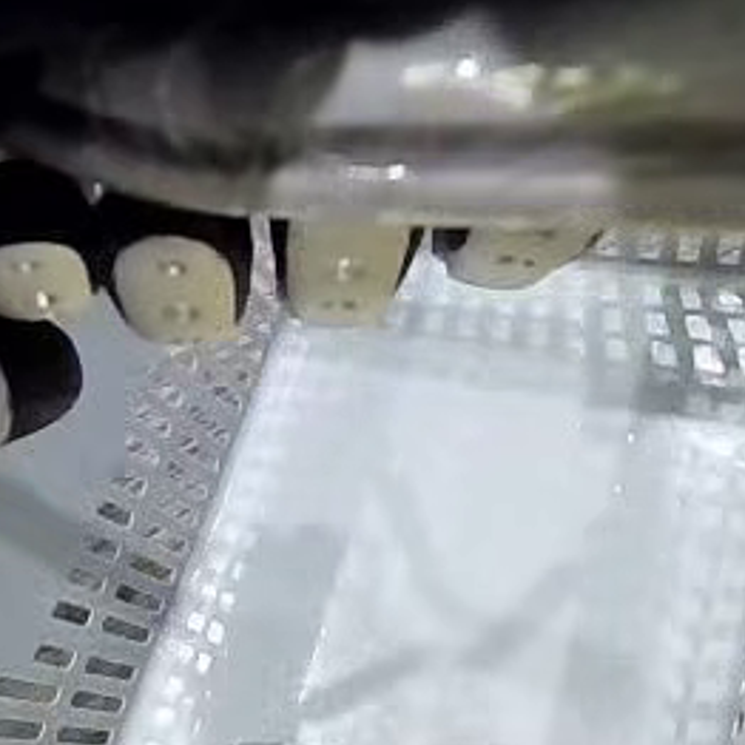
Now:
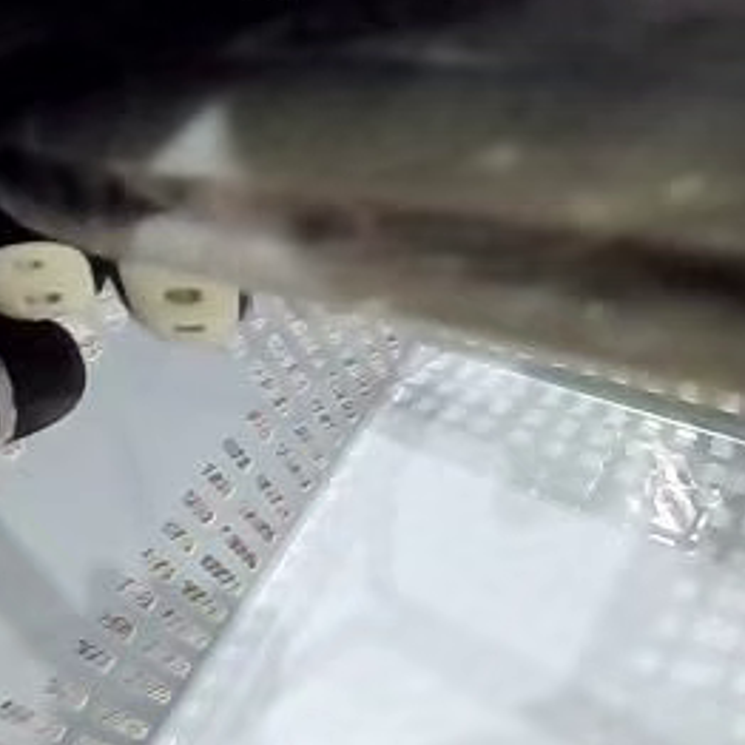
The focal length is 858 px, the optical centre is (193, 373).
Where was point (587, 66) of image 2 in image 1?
on the gripper
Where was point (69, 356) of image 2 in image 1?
on the gripper
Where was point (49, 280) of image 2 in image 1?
on the gripper
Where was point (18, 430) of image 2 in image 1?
on the gripper
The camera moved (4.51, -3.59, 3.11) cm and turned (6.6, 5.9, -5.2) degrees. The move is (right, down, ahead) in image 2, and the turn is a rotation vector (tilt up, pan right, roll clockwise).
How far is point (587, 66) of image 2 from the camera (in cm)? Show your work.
Same point in image 1: it moves with the camera, so can't triangulate
Depth ≈ 5.1 cm
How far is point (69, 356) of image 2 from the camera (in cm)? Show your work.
Same point in image 1: it moves with the camera, so can't triangulate
Depth ≈ 10.7 cm
